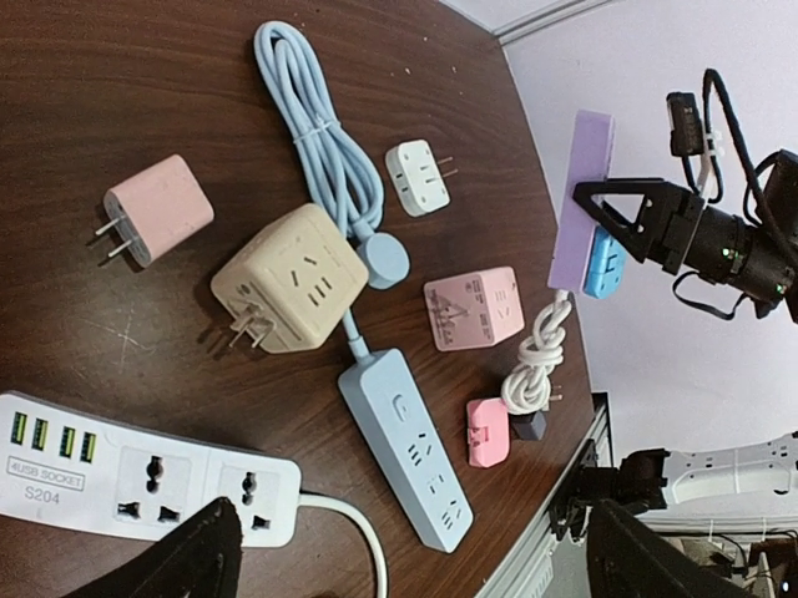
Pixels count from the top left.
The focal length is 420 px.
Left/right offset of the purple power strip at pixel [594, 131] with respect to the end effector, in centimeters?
right 14.7 centimeters
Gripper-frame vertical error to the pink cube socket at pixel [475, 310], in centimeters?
down 4.9 centimeters
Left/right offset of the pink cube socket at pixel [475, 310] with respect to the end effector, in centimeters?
right 4.9 centimeters
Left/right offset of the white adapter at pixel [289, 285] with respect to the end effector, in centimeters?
left 5.8 centimeters
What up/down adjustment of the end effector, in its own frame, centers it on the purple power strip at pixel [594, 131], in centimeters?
up 9.8 centimeters
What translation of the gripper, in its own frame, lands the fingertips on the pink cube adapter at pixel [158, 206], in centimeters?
left 12.2 centimeters, then up 6.2 centimeters, then forward 11.3 centimeters
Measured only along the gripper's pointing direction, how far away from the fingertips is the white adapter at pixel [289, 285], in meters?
0.116 meters
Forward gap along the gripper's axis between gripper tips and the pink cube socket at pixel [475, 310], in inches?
9.4 inches
